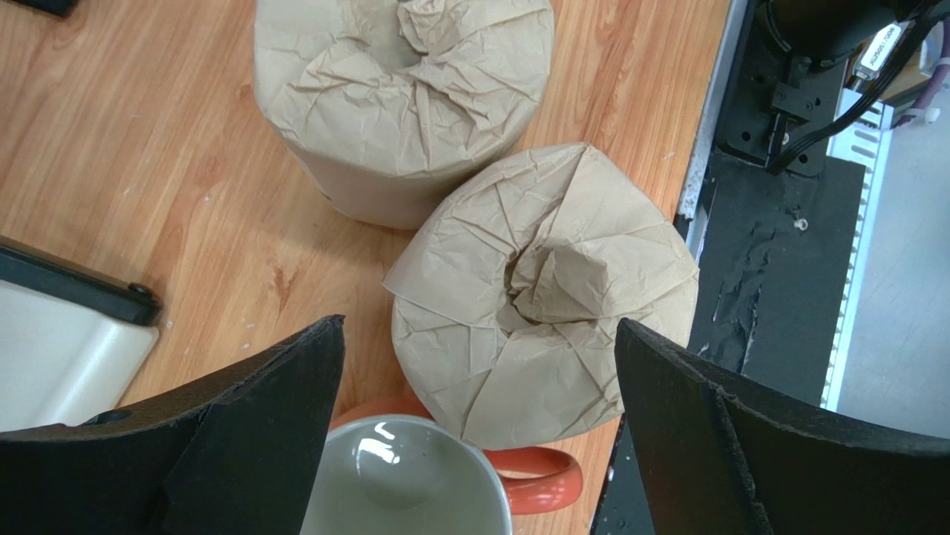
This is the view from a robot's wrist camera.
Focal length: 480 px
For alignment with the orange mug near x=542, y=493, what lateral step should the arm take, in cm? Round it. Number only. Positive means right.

+2

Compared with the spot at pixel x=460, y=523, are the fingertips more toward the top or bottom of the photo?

top

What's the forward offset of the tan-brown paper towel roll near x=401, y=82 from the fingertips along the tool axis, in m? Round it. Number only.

0.07

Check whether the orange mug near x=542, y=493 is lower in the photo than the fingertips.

yes

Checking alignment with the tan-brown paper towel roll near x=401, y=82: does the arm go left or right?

left

